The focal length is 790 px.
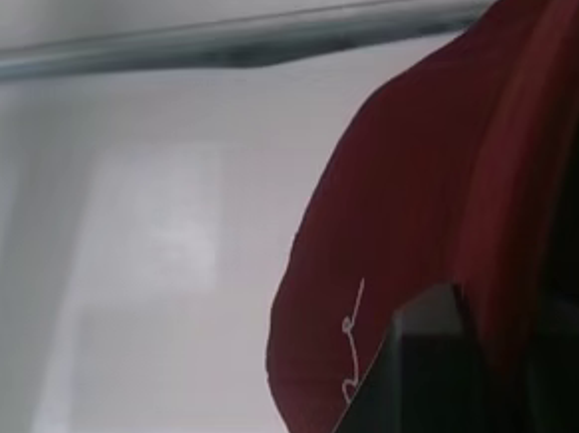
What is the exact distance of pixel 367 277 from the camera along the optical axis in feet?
0.56

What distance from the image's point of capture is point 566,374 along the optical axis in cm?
7.0

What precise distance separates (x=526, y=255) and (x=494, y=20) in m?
0.12

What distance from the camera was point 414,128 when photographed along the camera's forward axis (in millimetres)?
180

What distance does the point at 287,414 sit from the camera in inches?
7.27

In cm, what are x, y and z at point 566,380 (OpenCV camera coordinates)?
(2.5, 1.5, 6.9)

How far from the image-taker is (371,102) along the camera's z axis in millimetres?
195

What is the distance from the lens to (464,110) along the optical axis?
0.556ft

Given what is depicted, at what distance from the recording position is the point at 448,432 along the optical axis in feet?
0.21

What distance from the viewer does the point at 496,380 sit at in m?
0.07

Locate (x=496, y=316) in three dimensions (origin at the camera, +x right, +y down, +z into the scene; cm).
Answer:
(2.1, 1.0, 7.9)

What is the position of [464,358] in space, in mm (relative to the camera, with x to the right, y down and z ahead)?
(16, 13, 72)

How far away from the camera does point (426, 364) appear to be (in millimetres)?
71
